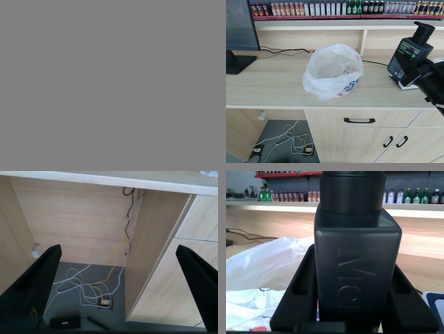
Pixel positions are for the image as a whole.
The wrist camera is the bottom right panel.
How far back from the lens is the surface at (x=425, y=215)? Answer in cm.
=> Looks like 41.8 centimetres.
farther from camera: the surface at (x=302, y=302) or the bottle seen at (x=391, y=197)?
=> The more distant is the bottle seen at (x=391, y=197).
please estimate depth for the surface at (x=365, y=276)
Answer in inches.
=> Depth: 2.8 inches.
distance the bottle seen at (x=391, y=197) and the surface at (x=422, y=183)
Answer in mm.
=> Close to 351 millimetres.
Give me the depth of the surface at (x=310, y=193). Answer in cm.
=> 204.6 centimetres or so.
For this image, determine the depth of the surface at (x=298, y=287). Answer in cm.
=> 8.4 centimetres from the camera.
